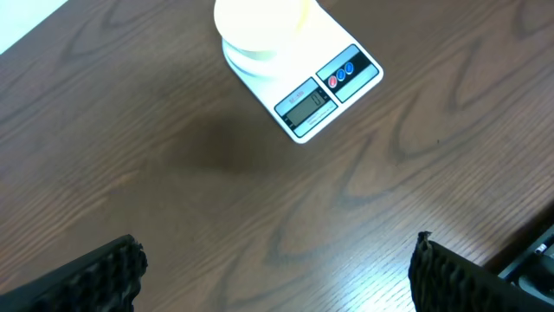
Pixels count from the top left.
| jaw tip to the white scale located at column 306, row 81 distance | 312mm |
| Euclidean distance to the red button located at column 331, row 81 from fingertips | 317mm |
